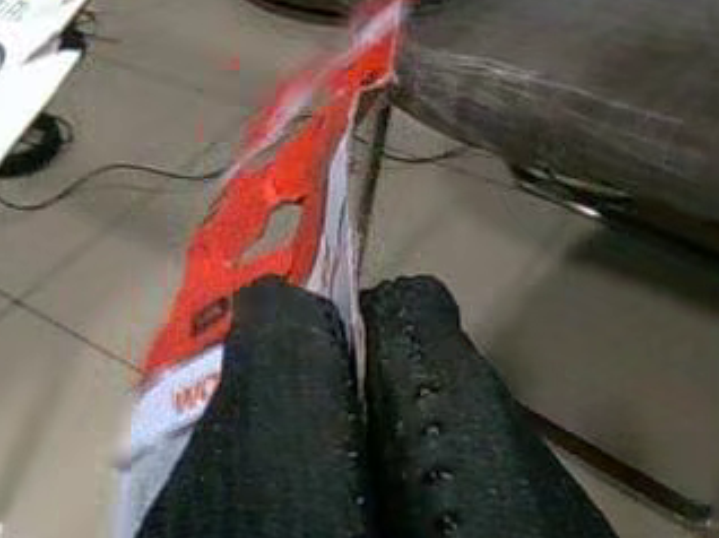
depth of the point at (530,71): 30.9 inches
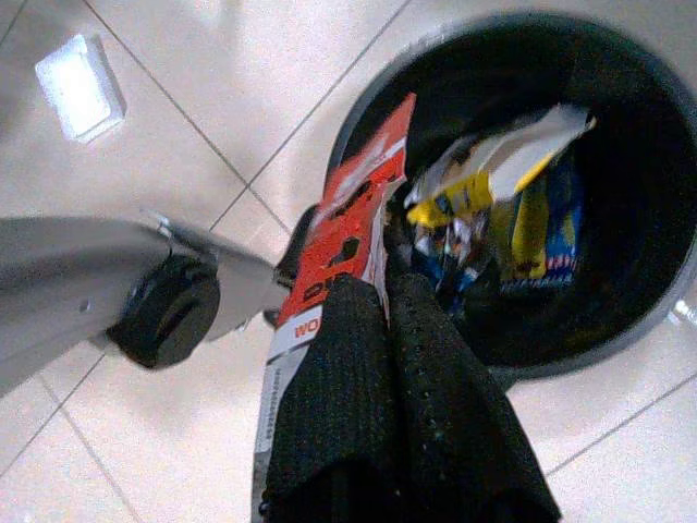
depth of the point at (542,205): 17.2 inches
